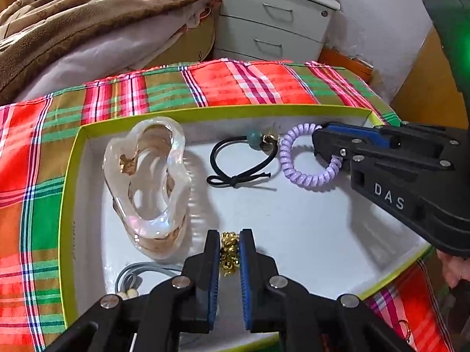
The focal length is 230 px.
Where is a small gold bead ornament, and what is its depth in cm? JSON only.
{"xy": [229, 253], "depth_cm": 12.2}
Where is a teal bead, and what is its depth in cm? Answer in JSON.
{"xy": [254, 139], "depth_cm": 18.5}
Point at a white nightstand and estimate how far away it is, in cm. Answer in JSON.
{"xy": [273, 19], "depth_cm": 64.8}
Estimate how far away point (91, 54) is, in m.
0.332
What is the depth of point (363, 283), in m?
0.134
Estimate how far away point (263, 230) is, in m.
0.148
